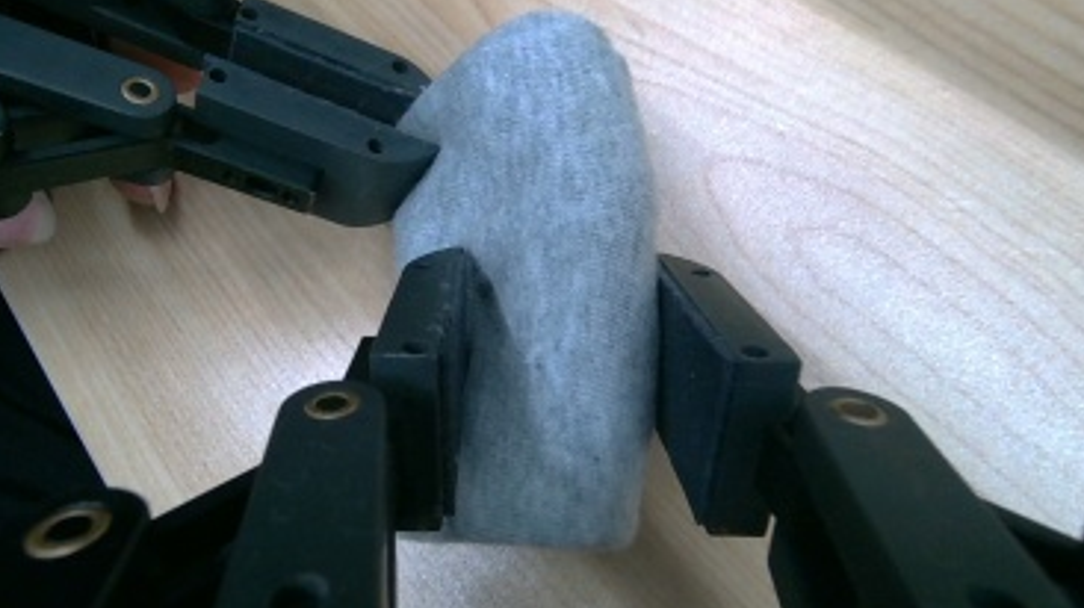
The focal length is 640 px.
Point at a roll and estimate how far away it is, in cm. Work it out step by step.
Position in the image: (547, 196)
Endpoints: (525, 16), (525, 544)
Apparent size = 544 − 16 = 528 px
Physical size ≈ 7.1 cm
Distance from the camera = focal length × physical size ÷ apparent size = 640 × 7.1 ÷ 528 = 8.6 cm
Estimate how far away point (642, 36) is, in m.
0.14
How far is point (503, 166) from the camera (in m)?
0.09
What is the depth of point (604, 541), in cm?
8.1
